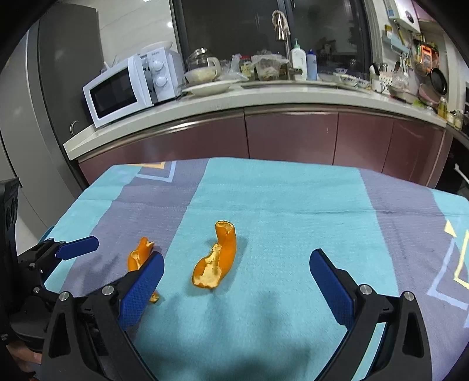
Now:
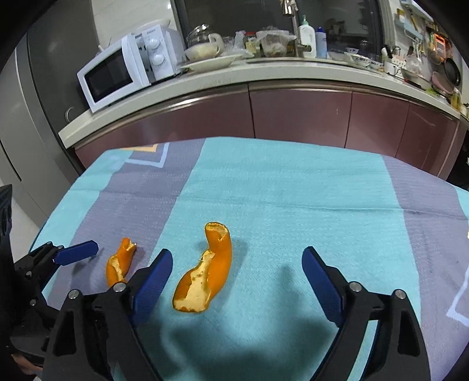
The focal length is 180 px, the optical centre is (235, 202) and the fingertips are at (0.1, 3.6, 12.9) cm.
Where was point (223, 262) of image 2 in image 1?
[230, 250]
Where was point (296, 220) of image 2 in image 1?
[284, 221]
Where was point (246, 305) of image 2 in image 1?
[248, 284]
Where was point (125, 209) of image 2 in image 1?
[139, 216]
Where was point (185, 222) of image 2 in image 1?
[196, 225]
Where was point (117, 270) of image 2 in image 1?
[137, 262]
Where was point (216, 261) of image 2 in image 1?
[225, 249]
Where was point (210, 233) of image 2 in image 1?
[219, 229]
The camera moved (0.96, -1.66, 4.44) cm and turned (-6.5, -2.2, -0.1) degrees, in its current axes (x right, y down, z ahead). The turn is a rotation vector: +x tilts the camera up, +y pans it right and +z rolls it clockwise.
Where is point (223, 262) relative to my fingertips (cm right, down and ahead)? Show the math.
Match in image 1: (230, 250)
Lens distortion: small
Without the rotation = (230, 250) rotated by (6.5, 2.2, 0.1) degrees = (237, 229)
Disparity in y = 229 - 262 = -33 px
Pixels from centre = 229 - 202 = 27 px
Depth = (focal length * move down - pixels from centre * move ahead) / disparity = (180 * (-1.66) - 27 * 4.44) / (-33) = (-298.8 - 119.88) / (-33) = -418.68 / (-33) = 12.7 cm
Right of the camera ≈ -0.9 cm
Down from the camera ≈ 4.4 cm
From the fingertips = (right, down, depth) - fingertips = (-0.9, 4.4, 12.7) - (0.1, 3.6, 12.9) = (-1.0, 0.8, -0.2) cm
Would the fingertips close on that exact spot? yes
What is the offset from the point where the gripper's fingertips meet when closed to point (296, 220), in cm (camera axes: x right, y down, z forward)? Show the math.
Match in image 1: (284, 221)
Lens distortion: small
Without the rotation = (284, 221) rotated by (6.5, 2.2, 0.1) degrees = (291, 201)
Disparity in y = 201 - 220 = -19 px
Pixels from centre = 201 - 202 = -1 px
Depth = (focal length * move down - pixels from centre * move ahead) / disparity = (180 * (-1.66) - (-1) * 4.44) / (-19) = (-298.8 - (-4.44)) / (-19) = -294.36 / (-19) = 15.5 cm
Right of the camera ≈ 5.5 cm
Down from the camera ≈ 1.6 cm
From the fingertips = (right, down, depth) - fingertips = (5.5, 1.6, 15.5) - (0.1, 3.6, 12.9) = (5.4, -2.0, 2.6) cm
Would the fingertips close on that exact spot? no
